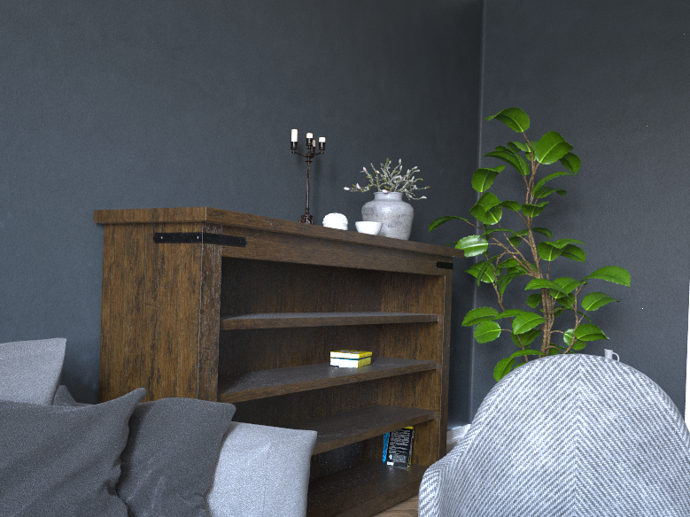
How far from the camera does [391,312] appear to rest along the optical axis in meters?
4.00

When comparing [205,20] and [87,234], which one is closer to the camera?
[87,234]

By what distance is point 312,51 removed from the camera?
11.7ft

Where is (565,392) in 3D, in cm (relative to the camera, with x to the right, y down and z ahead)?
(52, 32, 183)

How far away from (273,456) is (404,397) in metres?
2.17

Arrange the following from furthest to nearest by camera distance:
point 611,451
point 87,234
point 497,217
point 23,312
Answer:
point 497,217, point 87,234, point 23,312, point 611,451

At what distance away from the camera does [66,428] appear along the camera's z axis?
5.17 ft

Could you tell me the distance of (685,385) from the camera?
454 cm

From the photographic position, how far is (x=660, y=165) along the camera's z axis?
469 cm

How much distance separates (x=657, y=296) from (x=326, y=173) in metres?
2.28

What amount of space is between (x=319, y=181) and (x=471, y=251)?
3.26 ft

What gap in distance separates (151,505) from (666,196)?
389 cm

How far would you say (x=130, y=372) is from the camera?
242 centimetres

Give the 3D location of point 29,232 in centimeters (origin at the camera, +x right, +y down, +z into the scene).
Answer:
(-90, -7, 230)

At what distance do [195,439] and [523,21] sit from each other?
421 cm

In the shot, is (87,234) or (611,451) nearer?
(611,451)

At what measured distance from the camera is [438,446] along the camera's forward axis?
3764 millimetres

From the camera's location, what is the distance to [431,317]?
12.3ft

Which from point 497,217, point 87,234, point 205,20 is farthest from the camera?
point 497,217

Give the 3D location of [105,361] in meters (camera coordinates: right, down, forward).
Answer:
(-0.75, 0.32, 2.47)

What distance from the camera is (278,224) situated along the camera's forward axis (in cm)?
254

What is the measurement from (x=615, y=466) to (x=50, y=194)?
1.74 metres

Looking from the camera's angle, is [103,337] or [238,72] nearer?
[103,337]
